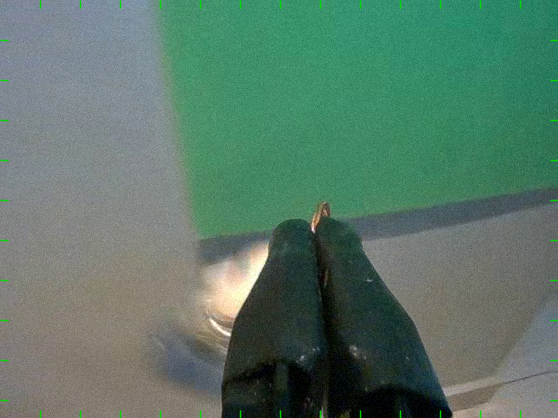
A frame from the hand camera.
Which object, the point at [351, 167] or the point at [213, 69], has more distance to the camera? the point at [351, 167]
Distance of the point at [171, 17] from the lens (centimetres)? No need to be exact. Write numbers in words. twenty-four centimetres
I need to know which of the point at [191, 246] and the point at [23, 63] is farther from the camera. the point at [191, 246]
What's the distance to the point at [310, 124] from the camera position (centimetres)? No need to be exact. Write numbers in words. thirty centimetres
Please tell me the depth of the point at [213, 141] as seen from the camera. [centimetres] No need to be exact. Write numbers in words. twenty-nine centimetres
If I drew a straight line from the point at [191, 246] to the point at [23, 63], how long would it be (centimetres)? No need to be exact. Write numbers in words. twenty centimetres
